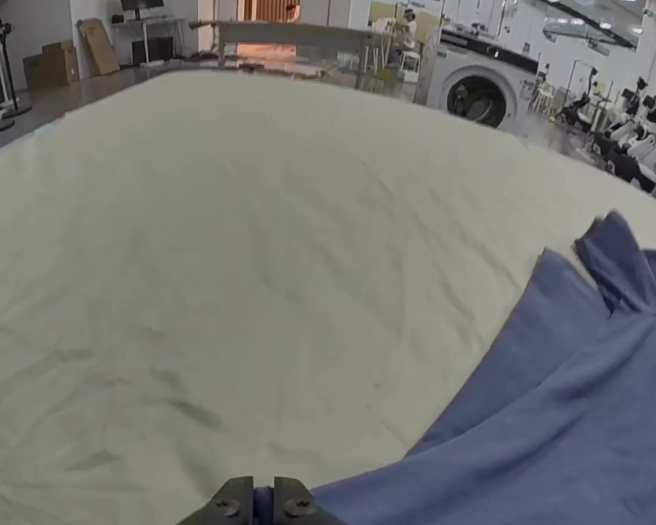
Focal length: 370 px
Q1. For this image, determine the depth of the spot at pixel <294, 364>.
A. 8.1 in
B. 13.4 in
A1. A

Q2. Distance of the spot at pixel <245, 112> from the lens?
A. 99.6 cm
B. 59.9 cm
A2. B

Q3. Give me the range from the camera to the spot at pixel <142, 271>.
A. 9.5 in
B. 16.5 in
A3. A

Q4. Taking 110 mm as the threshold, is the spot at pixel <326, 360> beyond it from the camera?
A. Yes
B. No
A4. A

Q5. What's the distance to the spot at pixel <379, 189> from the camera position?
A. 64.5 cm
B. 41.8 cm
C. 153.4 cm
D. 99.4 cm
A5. B

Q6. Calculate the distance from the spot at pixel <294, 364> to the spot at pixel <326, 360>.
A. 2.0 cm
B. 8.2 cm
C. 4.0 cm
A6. A

